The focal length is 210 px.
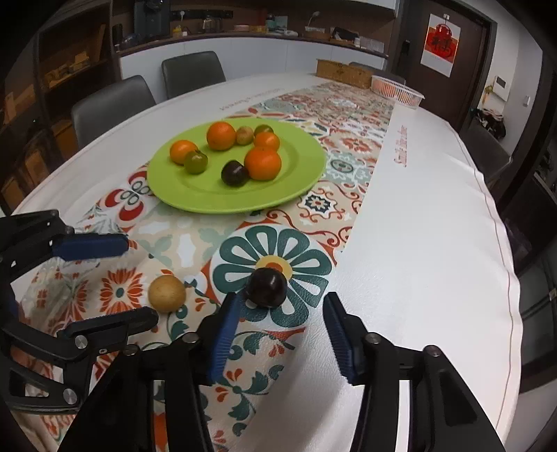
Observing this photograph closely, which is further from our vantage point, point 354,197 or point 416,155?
point 416,155

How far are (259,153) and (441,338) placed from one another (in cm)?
25.1

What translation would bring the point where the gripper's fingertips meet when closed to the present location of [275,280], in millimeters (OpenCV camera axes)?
(-5, -10, 9)

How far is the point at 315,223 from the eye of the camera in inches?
7.99

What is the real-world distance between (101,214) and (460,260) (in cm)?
43.3

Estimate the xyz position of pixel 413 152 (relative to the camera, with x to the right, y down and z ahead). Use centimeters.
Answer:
(26.6, -17.6, 34.7)

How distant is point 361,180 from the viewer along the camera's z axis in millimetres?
255

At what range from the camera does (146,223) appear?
0.19 m

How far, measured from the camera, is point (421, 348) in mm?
131

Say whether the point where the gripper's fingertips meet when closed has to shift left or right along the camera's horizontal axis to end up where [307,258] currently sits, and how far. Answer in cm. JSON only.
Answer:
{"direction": "right", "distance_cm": 2.0}

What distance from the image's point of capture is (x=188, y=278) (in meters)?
0.16

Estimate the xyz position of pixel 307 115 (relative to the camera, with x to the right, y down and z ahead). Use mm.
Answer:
(53, -258, 390)

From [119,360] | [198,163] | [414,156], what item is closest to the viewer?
[119,360]

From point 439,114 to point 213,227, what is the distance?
2487 mm

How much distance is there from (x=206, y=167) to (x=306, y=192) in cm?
12.3

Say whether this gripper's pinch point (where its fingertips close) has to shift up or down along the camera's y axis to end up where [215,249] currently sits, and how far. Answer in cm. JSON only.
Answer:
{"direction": "up", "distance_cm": 2.8}

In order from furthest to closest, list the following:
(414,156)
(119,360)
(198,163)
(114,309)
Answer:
(414,156) > (198,163) > (114,309) > (119,360)

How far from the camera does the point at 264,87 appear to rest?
552 mm

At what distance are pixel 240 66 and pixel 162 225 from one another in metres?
1.53

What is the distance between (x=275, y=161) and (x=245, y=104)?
12.43 inches

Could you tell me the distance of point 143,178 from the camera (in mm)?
233

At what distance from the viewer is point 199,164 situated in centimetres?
21.8

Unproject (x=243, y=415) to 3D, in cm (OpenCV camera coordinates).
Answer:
(-2.4, 11.1, 10.0)

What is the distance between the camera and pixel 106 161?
26.6 cm

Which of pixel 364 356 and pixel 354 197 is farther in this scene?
pixel 354 197

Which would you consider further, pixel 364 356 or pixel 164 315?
pixel 164 315

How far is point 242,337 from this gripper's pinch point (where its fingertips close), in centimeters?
4.1
